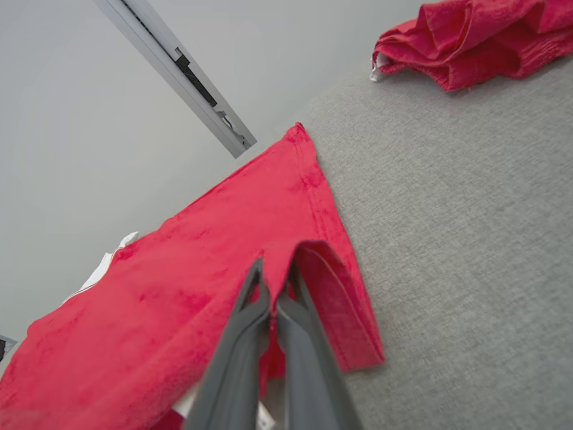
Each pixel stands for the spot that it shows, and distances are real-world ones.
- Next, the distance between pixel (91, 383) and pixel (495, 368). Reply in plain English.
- Straight line: 23 cm.
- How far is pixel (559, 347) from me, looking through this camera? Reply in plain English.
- That's 10 cm.
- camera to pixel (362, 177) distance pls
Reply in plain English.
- Its depth is about 20 cm.
